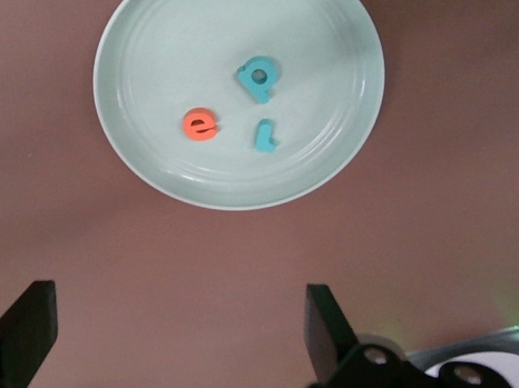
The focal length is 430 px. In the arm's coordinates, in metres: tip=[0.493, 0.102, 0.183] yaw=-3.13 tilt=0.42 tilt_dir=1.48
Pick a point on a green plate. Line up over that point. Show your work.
Green plate: pixel (133, 12)
Going straight down, the gripper lands at: (206, 94)
Error right in the image ≈ -0.046 m
Error up in the image ≈ 0.064 m
Image right, in the arm's axes = (cos(yaw), sin(yaw)) = (cos(-3.13), sin(-3.13)) = (-1.000, -0.012)
Image up, in the arm's axes = (-sin(yaw), cos(yaw)) = (0.012, -1.000)
Move = error right * image right + error up * image up = -0.046 * (-1.000, -0.012) + 0.064 * (0.012, -1.000) = (0.047, -0.063) m
Target = tip + move = (0.493, 0.102) + (0.047, -0.063) = (0.540, 0.039) m
Distance to move = sqrt(0.047^2 + (-0.063)^2) = 0.079 m
Already lined up (within 0.02 m)? 0.079 >= 0.02, so no
